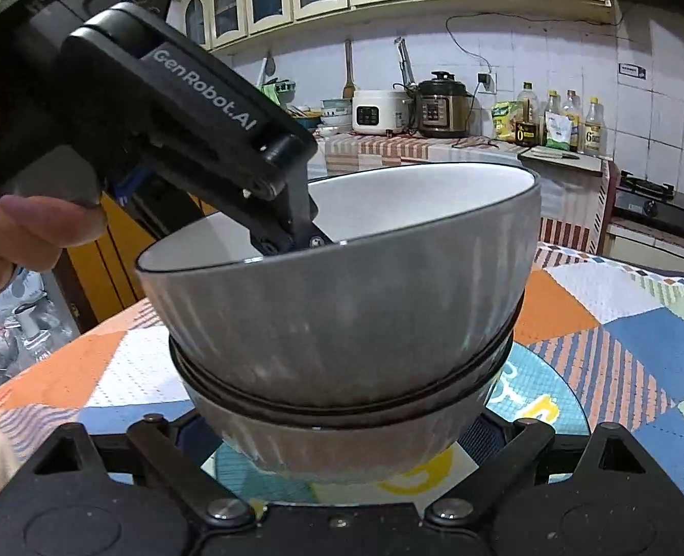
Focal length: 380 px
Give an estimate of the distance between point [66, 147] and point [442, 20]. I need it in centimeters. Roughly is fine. ~179 centimeters
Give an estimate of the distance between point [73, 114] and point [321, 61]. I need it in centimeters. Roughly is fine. ~209 centimeters
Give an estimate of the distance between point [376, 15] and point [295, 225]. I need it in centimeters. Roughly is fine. ~180 centimeters
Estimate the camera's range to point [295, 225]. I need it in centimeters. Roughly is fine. ~12 centimeters
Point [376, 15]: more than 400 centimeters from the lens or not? No
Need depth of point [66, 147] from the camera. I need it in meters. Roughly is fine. ~0.11 meters
